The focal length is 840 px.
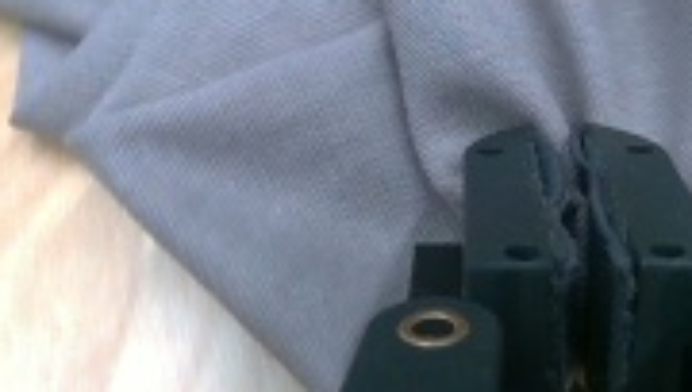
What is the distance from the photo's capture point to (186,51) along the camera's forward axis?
123 millimetres

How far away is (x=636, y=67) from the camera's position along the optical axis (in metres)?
0.118

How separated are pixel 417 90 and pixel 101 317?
56 millimetres

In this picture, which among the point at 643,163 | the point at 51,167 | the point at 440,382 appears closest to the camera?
the point at 440,382

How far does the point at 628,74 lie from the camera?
0.118 meters

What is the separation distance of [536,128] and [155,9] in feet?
0.188

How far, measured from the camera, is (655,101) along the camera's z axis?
11.6 cm

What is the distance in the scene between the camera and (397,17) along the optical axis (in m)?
0.116

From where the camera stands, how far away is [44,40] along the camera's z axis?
5.52 inches

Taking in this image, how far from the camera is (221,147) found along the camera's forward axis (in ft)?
0.385

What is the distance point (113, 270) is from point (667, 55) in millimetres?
88

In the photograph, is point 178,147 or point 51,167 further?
point 51,167

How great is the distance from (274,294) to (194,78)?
34 mm

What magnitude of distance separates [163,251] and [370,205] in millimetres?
30

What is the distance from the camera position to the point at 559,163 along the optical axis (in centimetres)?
10.9

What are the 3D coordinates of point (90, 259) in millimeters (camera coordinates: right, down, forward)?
(-37, 10, 132)

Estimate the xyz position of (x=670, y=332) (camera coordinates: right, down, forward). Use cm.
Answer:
(3.2, 1.3, 7.7)

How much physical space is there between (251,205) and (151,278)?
0.069 feet

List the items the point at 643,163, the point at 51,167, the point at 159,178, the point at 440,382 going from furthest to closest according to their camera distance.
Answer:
the point at 51,167 → the point at 159,178 → the point at 643,163 → the point at 440,382

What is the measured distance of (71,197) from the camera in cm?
13.5

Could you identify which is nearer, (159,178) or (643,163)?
(643,163)

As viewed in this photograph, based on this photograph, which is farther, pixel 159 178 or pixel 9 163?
pixel 9 163

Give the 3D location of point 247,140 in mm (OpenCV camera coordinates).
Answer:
(-13, -7, 117)
